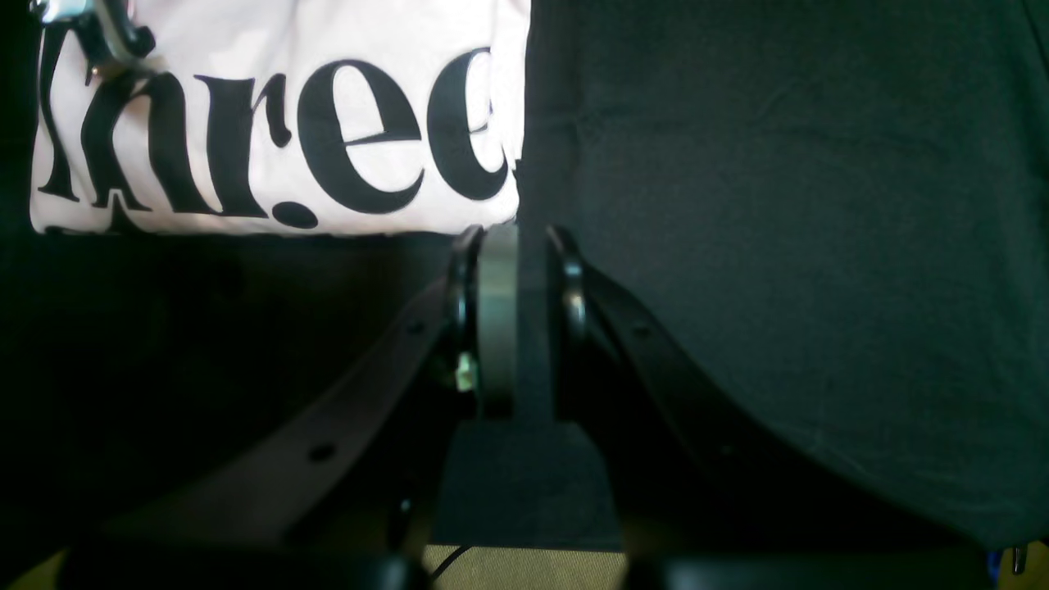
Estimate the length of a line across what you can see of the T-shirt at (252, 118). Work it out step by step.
Real size ≈ 20.6 cm
Edges: (36, 118), (523, 118)
Apparent size = 523 − 36 = 487 px
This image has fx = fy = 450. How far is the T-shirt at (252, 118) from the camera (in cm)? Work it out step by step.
Distance = focal length × real size / apparent size = 450 × 20.6 / 487 = 19.0 cm
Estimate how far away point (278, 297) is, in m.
0.211
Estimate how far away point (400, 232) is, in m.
0.208
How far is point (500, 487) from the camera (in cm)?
23.2
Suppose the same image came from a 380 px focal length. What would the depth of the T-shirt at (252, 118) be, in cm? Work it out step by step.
Distance = focal length × real size / apparent size = 380 × 20.6 / 487 = 16.1 cm
